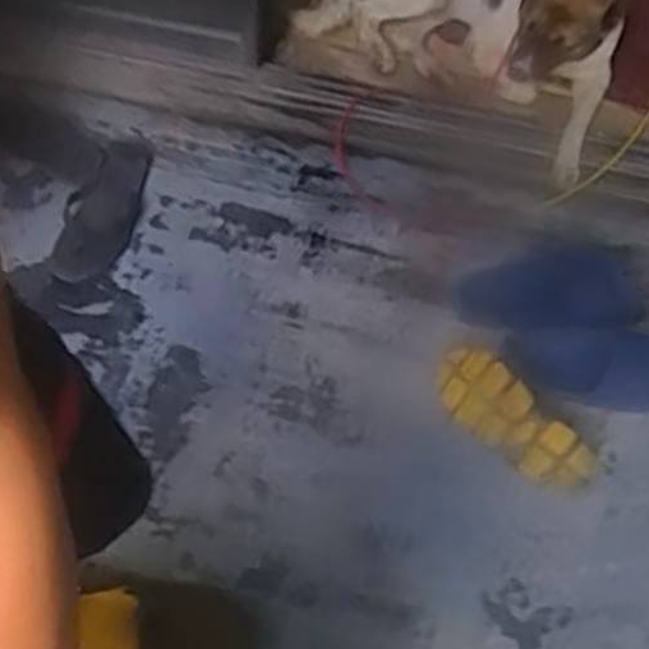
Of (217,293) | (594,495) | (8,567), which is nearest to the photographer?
(8,567)

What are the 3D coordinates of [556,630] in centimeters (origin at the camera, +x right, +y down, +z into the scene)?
(33.2, 43.8, 147.9)

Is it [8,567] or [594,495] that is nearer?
[8,567]

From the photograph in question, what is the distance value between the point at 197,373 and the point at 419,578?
18.36 inches

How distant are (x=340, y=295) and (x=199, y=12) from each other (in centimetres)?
59.4

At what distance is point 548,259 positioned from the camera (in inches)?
69.74

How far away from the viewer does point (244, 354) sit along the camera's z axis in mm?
1641

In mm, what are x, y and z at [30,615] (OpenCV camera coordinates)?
(-127, 125, 439)

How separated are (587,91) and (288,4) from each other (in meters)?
0.567

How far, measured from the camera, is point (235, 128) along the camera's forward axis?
5.912 ft

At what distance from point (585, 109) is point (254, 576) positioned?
0.993 m

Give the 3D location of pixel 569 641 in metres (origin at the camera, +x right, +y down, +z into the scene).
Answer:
(0.350, 0.453, 1.476)

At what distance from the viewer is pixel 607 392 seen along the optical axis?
167.9cm

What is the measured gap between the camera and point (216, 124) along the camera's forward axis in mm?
1802

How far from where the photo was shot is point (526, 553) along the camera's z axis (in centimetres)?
151.4

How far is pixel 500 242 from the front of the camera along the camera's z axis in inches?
70.20

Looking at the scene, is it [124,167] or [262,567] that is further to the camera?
[124,167]

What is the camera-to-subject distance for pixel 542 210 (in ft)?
5.970

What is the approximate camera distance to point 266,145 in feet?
5.886

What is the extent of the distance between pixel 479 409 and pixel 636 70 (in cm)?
71.5

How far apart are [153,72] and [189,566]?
34.62 inches

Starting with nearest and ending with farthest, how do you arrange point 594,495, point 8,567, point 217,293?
point 8,567
point 594,495
point 217,293

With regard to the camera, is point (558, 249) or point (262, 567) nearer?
point (262, 567)
